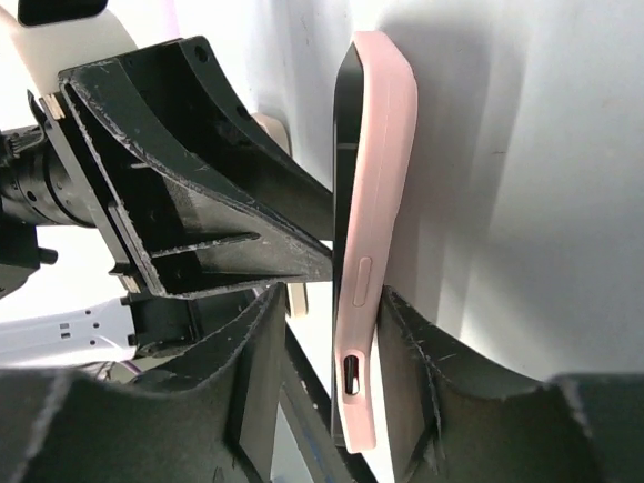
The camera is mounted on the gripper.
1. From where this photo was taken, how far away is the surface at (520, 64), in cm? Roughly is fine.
10 centimetres
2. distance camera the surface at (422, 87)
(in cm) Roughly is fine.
14 centimetres
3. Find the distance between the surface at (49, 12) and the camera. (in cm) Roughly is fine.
17 centimetres
